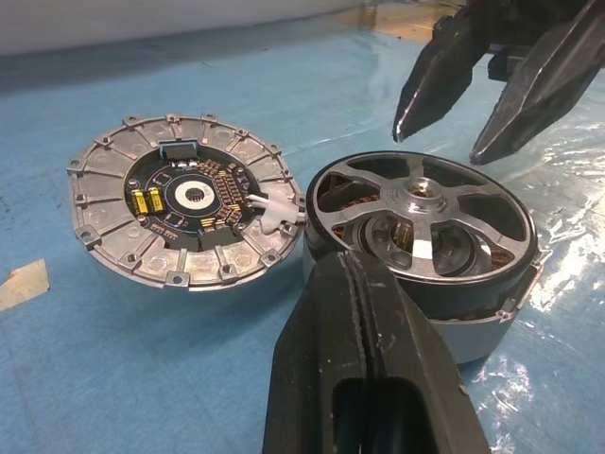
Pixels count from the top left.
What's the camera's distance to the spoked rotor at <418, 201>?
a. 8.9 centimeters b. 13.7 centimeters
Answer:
b
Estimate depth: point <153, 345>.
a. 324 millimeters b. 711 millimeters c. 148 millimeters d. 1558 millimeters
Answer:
c
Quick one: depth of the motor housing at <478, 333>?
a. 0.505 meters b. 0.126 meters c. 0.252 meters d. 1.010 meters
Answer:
b
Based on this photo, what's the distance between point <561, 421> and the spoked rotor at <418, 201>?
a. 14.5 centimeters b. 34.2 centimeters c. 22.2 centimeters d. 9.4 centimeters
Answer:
d
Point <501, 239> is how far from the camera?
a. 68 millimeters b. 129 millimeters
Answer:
b
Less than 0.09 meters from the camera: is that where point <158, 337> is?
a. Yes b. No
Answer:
b
